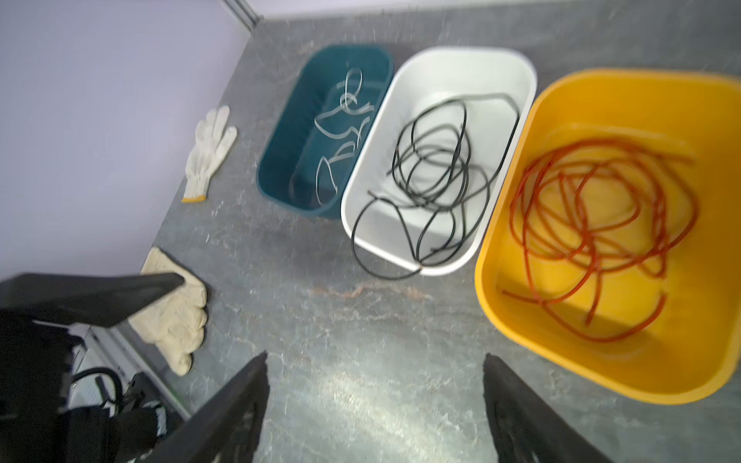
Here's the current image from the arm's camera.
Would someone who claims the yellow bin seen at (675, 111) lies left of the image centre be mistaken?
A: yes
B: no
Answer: A
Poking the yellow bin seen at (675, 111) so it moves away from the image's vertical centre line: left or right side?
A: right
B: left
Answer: B
